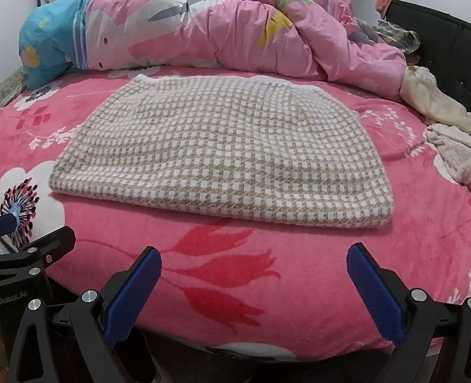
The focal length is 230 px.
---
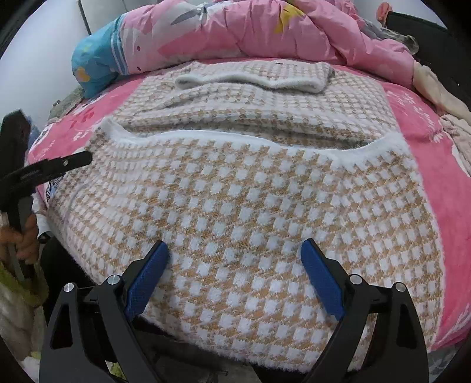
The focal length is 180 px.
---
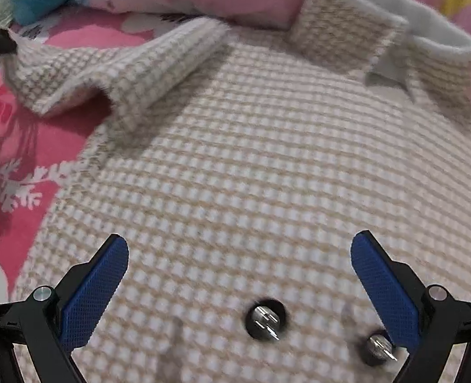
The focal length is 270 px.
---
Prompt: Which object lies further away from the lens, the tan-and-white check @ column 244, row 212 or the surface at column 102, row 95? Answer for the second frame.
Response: the surface at column 102, row 95

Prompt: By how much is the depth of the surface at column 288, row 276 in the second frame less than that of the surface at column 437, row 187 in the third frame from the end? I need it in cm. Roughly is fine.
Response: 19 centimetres

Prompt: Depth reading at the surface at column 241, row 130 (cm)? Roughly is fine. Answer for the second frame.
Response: 16 centimetres

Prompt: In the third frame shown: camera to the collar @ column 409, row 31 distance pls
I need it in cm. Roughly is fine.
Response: 22 centimetres

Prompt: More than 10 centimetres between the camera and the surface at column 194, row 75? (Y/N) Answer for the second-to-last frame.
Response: Y

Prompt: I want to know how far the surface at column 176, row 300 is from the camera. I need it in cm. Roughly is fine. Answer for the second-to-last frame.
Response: 9 centimetres

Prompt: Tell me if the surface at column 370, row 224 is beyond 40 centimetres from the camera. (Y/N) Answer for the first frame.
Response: N

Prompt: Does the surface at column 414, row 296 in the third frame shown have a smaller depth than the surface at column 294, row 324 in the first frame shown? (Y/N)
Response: Y

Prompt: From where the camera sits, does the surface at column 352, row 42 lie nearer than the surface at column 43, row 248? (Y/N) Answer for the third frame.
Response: N

